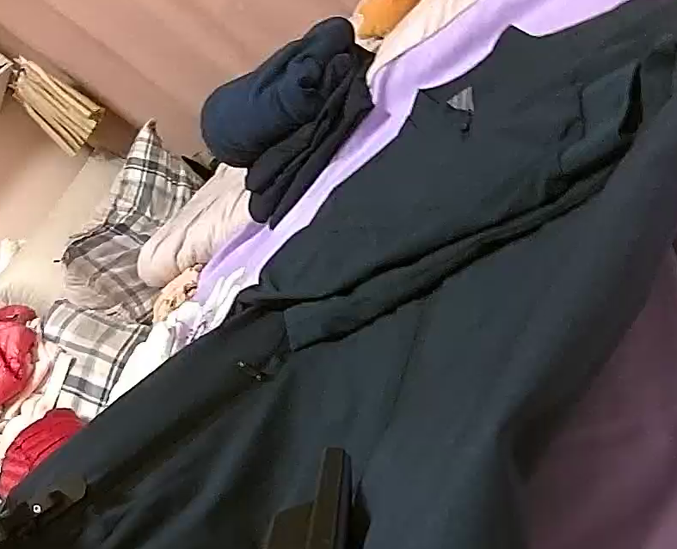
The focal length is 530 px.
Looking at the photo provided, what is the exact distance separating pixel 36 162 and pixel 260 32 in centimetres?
102.0

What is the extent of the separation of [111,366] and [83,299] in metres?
0.235

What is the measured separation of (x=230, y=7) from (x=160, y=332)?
1056mm

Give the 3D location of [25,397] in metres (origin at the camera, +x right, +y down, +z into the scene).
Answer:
(-0.718, 0.258, 1.028)

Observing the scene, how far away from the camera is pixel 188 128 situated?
180.8cm

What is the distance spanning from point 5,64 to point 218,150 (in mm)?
1341

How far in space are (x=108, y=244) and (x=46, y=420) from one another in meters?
0.531

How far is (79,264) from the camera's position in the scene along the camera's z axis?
3.977ft

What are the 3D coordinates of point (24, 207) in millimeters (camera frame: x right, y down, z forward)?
(-1170, -277, 1717)

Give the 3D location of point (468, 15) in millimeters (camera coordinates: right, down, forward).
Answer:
(168, -357, 641)

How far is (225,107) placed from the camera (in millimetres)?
890

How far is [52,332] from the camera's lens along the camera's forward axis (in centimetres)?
118.3

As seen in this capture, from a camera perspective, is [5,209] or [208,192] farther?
[5,209]

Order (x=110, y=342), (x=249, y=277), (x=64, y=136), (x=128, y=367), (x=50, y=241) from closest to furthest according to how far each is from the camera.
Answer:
(x=249, y=277) < (x=128, y=367) < (x=110, y=342) < (x=50, y=241) < (x=64, y=136)

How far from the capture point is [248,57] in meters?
1.581

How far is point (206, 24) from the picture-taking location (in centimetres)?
150.3

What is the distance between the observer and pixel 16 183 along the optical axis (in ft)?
5.678

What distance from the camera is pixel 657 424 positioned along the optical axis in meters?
0.174

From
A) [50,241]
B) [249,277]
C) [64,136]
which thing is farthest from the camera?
[64,136]

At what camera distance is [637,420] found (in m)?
0.183

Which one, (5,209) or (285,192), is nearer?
(285,192)

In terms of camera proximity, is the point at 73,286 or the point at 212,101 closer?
the point at 212,101

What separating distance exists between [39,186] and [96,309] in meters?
0.855
